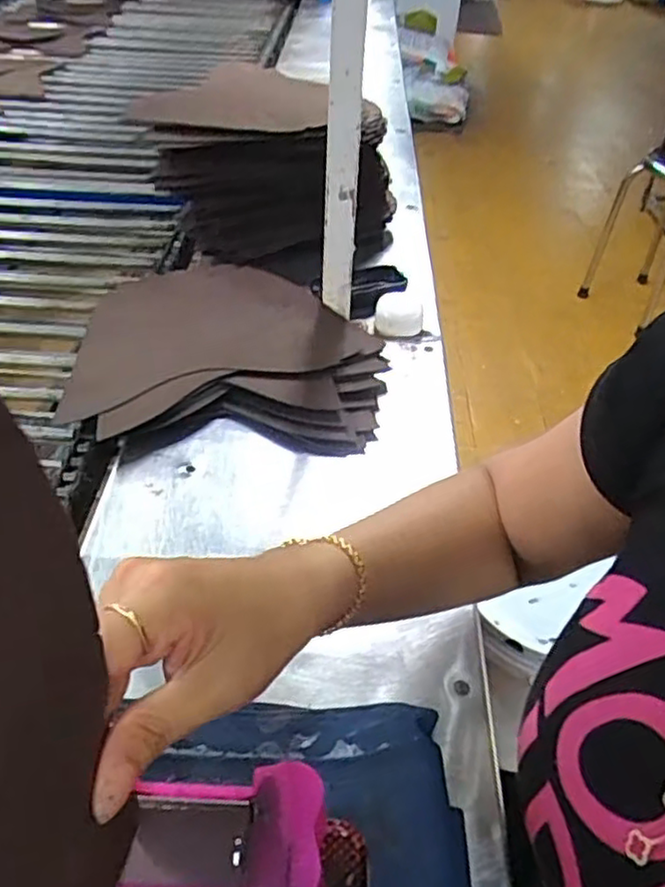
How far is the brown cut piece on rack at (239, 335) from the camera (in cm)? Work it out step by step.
Edges: (57, 423), (362, 329)
Physical size ≈ 33.4 cm
Size in pixels = √((362 - 57)² + (423 - 329)²) = 319 px
Focal length ≈ 710 px
Depth = focal length · physical size / size in pixels = 710 · 33.4 / 319 = 74.3 cm
